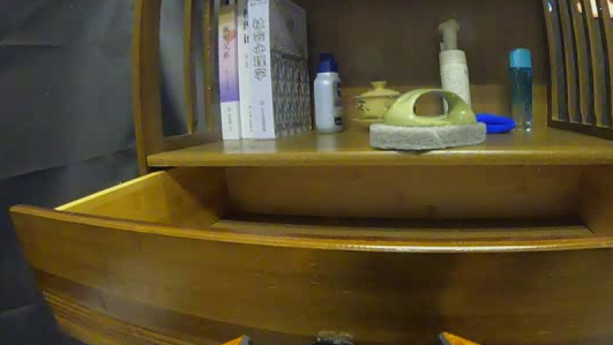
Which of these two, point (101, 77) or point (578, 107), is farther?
point (101, 77)

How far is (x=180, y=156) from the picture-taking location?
39.6cm

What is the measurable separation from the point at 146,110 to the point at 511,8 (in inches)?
24.82

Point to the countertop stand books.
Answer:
(267, 65)

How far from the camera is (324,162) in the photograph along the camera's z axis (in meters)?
0.343

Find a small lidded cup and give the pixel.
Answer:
(380,102)

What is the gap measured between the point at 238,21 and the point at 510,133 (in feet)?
1.418

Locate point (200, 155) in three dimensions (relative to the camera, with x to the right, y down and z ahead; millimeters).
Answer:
(-114, -22, 394)

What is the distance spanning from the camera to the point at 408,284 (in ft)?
0.454

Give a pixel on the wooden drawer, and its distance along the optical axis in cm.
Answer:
(400, 291), 14.0 cm

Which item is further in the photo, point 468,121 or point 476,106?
point 476,106

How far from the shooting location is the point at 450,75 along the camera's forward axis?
0.546 metres

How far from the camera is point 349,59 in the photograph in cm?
67.1

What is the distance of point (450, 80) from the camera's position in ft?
1.793

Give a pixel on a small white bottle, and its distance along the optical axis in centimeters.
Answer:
(326,96), 55.7 centimeters

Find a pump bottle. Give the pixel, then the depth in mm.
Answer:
(453, 68), 542 mm

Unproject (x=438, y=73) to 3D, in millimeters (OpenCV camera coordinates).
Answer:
(232, -207, 629)

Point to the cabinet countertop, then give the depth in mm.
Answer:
(294, 152), 361 mm

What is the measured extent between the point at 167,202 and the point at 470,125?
336 millimetres

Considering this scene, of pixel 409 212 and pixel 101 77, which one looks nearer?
pixel 409 212

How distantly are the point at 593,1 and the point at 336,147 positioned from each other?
0.397m

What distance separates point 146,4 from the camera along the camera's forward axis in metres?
0.371

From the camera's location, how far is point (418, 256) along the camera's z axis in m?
0.133
